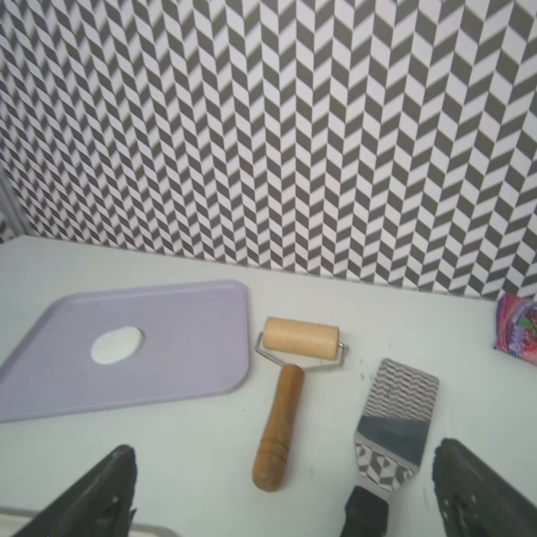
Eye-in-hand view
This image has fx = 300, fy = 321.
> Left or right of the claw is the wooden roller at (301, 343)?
right
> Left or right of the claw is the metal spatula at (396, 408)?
right
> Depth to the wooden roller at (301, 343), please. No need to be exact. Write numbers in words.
thirty-six centimetres
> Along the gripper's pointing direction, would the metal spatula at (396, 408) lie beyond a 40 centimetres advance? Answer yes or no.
no
